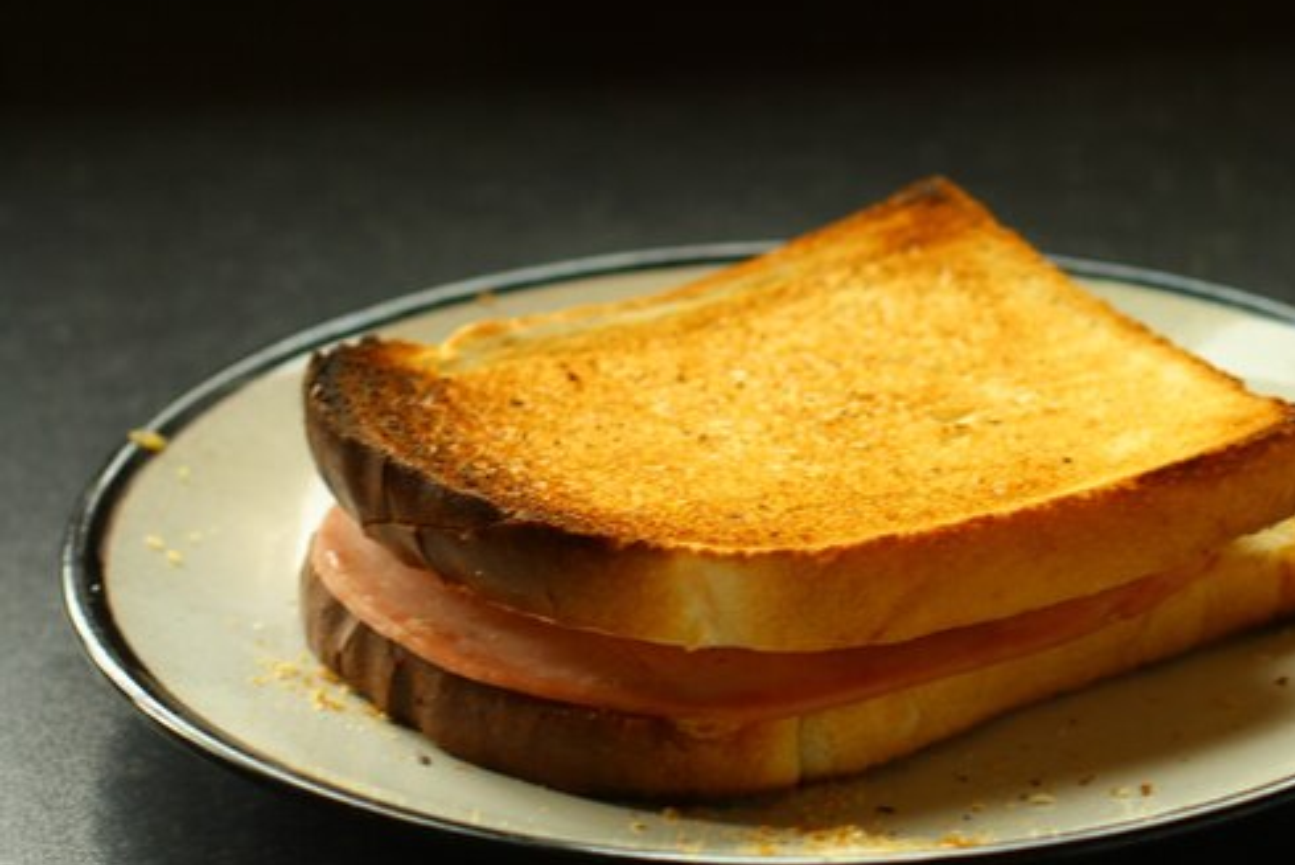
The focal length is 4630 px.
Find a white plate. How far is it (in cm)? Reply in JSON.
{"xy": [963, 797], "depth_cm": 57.6}
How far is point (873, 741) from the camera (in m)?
0.58
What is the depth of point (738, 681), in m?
0.58
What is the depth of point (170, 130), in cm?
82.5
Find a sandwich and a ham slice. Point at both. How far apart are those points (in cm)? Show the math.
Sandwich: at (794, 514), depth ≈ 58.3 cm
Ham slice: at (675, 667), depth ≈ 57.5 cm
Gap in the image plane ≈ 2.4 cm
Depth gap = 58.3 - 57.5 = 0.8 cm
Total distance = √(gap in the image plane² + depth gap²) = √(2.4² + 0.8²) = 2.5 cm
